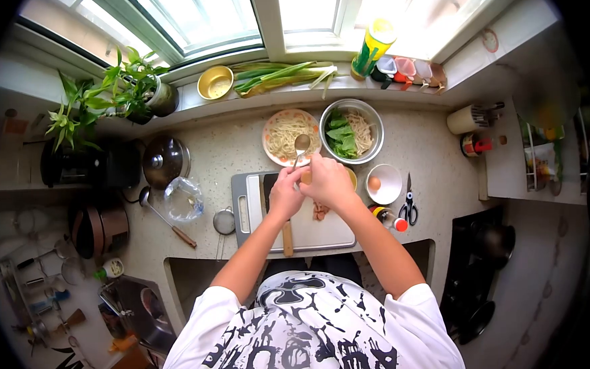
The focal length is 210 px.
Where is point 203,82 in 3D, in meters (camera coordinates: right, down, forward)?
(-0.288, -0.326, 0.559)

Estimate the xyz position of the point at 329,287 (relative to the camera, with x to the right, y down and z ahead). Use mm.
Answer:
(80, 230, 421)

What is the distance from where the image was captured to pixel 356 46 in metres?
0.509

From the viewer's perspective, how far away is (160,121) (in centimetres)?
66.2

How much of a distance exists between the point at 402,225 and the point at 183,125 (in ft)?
2.724

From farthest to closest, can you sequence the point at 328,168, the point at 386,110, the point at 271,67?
the point at 386,110 → the point at 271,67 → the point at 328,168

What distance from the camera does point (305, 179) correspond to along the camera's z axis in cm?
47.0

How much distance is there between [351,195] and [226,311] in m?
0.327

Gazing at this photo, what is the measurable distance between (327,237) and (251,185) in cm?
32.6

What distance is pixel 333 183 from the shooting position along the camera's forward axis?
38.7 centimetres

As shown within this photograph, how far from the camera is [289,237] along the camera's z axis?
0.693 metres

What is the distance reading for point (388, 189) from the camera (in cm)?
67.6

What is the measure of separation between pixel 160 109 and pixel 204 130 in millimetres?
216

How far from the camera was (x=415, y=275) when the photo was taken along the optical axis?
32.8cm

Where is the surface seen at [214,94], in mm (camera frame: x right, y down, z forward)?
(-253, -286, 580)

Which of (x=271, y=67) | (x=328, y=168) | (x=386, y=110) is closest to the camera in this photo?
(x=328, y=168)

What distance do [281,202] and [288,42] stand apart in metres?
0.477

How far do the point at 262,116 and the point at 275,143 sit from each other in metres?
0.126

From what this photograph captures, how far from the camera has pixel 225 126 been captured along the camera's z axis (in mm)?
732

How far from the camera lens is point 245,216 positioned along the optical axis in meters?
0.728

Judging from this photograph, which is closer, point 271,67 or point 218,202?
point 271,67

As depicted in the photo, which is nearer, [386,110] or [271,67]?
[271,67]
